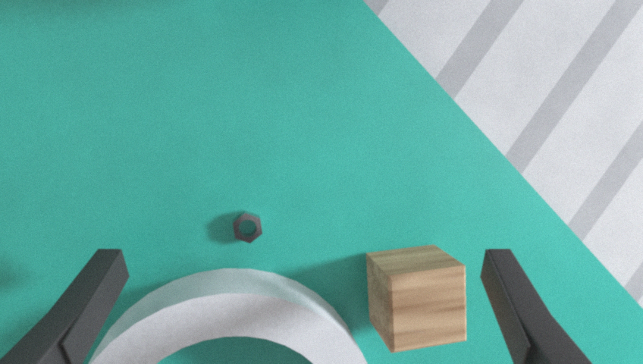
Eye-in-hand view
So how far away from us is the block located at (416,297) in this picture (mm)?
Approx. 158 millimeters
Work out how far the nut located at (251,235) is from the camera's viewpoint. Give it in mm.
Approx. 168 millimeters
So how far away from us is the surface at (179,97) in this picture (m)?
Approx. 0.161 meters
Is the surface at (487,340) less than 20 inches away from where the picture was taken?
Yes
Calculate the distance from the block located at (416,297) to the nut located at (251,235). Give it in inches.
Approx. 2.4 inches
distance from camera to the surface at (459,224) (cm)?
Approx. 18.7 centimeters
